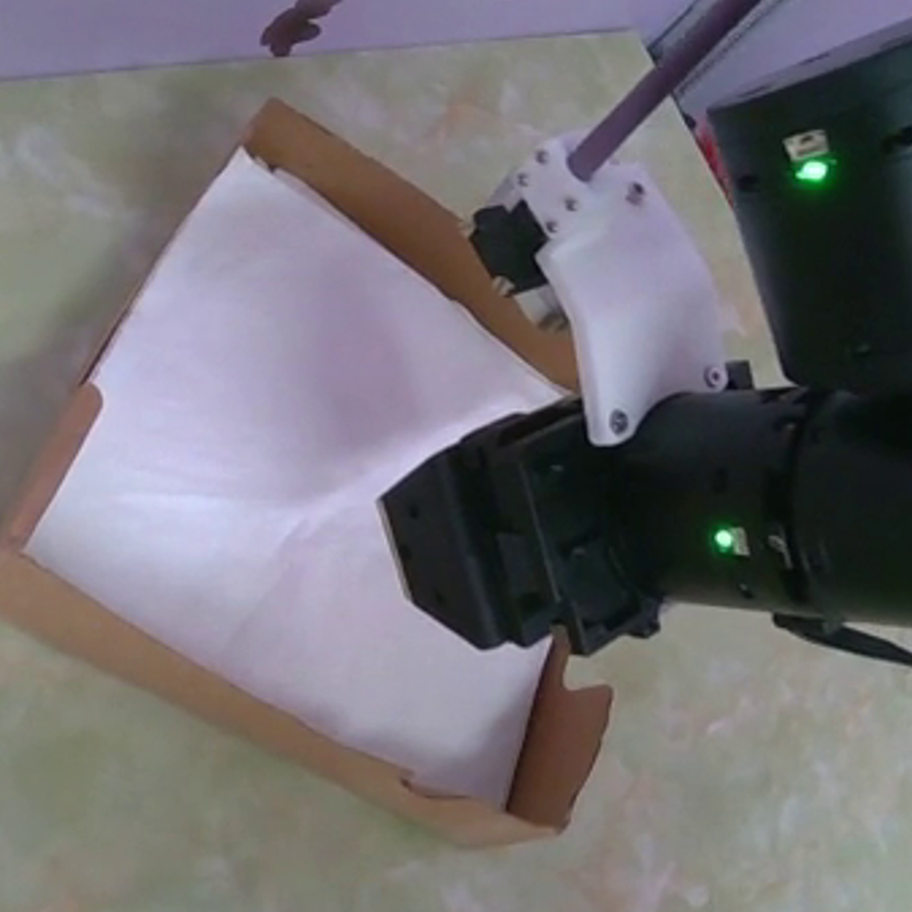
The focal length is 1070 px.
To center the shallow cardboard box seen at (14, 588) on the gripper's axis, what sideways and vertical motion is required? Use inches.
Left 4.8 in / down 4.0 in.
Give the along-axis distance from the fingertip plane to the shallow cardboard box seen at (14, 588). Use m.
0.195 m.
